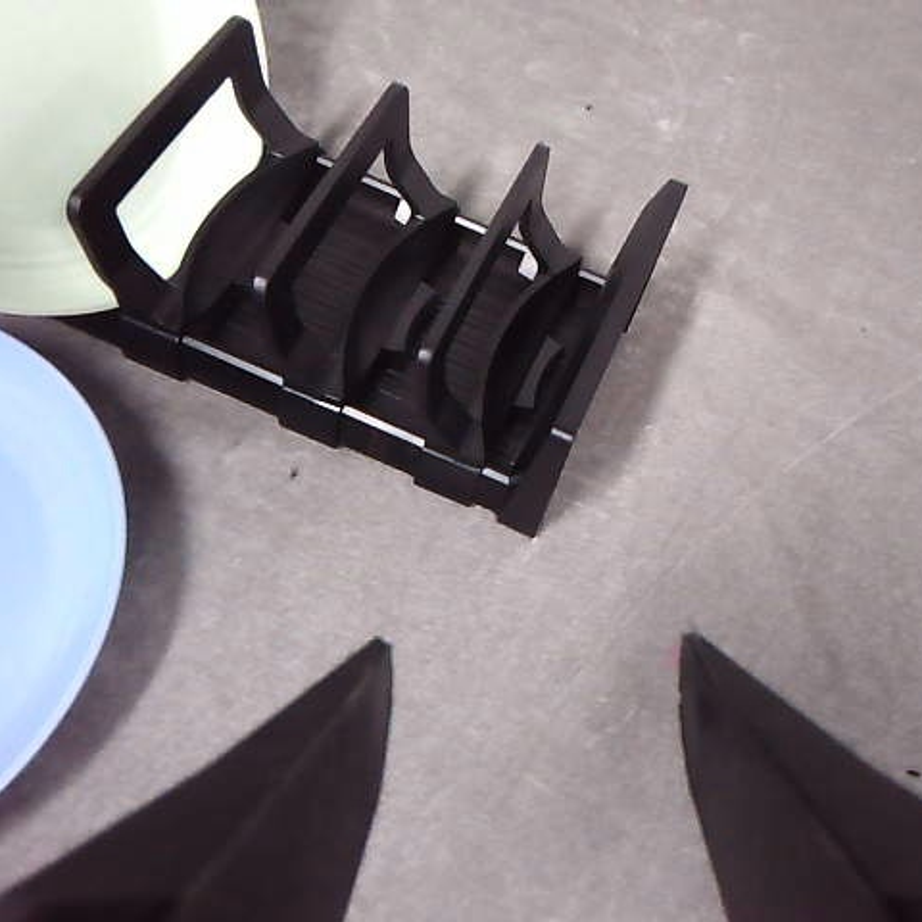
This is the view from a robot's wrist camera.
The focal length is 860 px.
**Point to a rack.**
(394,329)

